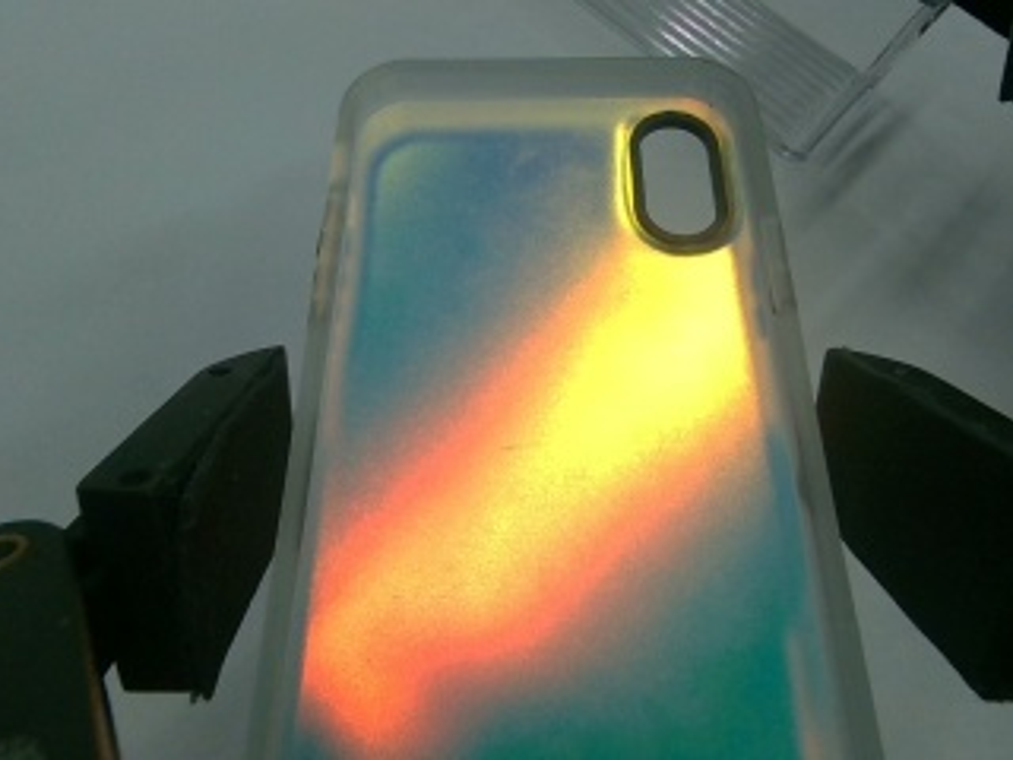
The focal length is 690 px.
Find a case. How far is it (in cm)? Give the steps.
Location: (555, 457)
Endpoints: (302, 408), (811, 408)
Apparent span = 811 - 302 = 509 px
True span ≈ 6.6 cm
Distance = focal length × true span / apparent span = 690 × 6.6 / 509 = 8.9 cm
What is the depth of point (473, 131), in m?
0.106
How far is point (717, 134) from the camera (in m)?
0.102
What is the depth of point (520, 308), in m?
0.094
